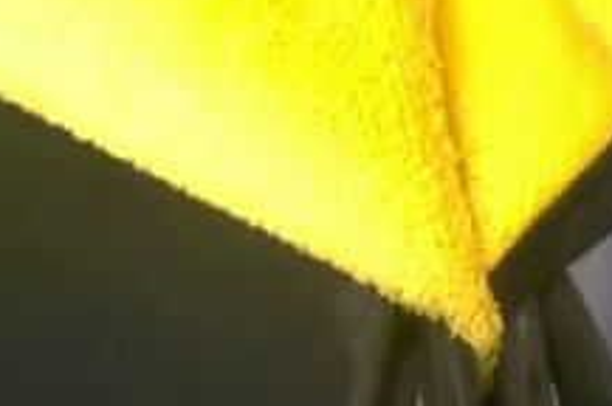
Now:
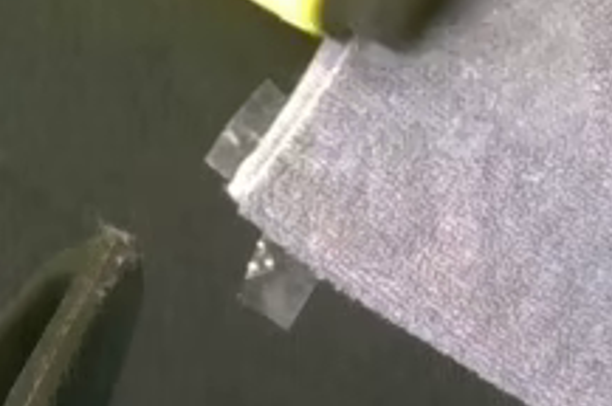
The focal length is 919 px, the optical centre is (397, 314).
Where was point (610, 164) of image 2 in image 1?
out of view
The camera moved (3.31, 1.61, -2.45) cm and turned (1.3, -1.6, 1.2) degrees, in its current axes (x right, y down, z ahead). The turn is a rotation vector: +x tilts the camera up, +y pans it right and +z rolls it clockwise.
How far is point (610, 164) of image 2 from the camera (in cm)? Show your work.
Same point in image 1: out of view, so can't triangulate
Depth ≈ 23.0 cm
